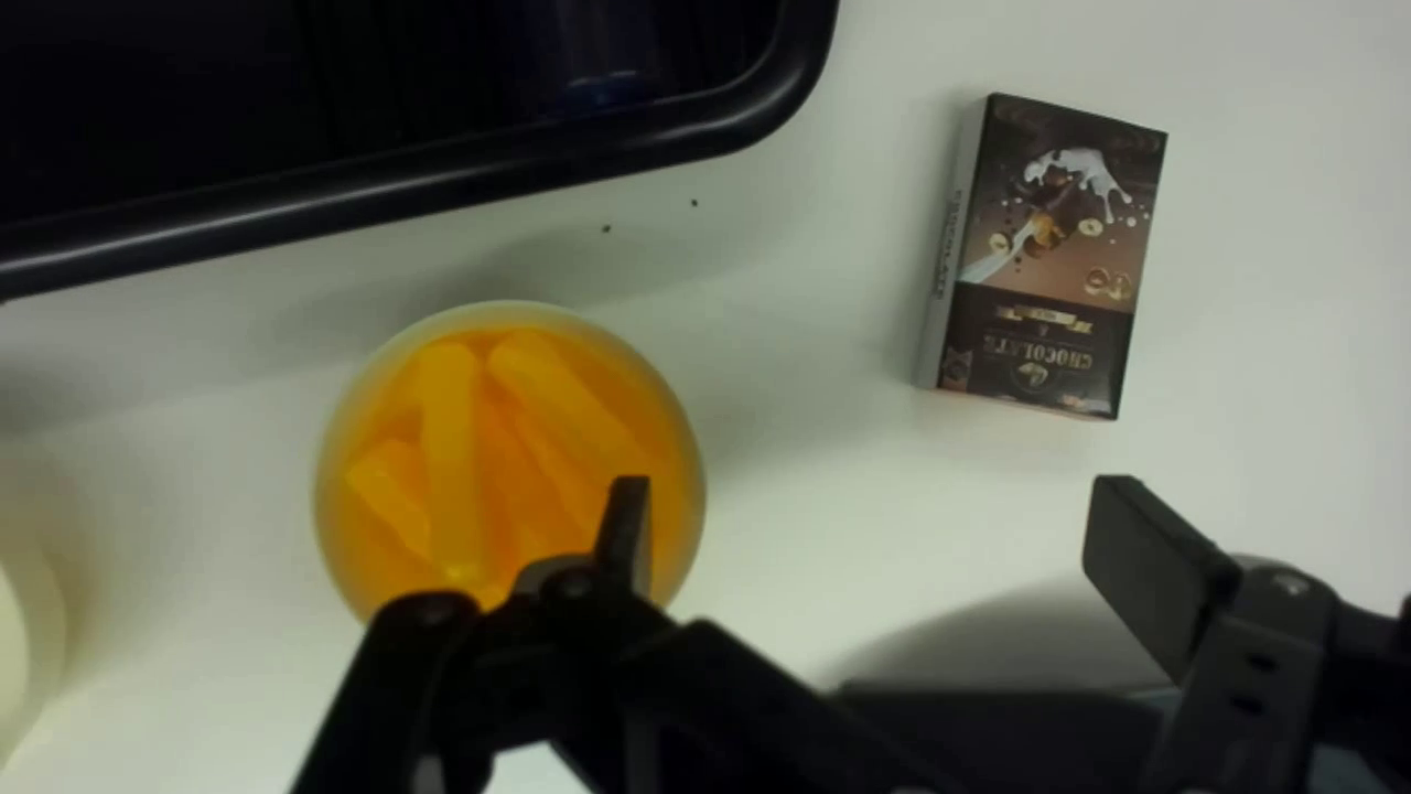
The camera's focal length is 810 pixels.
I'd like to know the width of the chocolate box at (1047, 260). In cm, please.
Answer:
Around 5.3 centimeters across.
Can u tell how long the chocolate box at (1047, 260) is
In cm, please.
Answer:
It measures roughly 7.6 centimeters.
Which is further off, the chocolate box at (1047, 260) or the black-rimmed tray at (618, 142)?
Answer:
That would be the chocolate box.
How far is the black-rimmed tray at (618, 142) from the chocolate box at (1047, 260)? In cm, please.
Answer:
Around 11.3 centimeters.
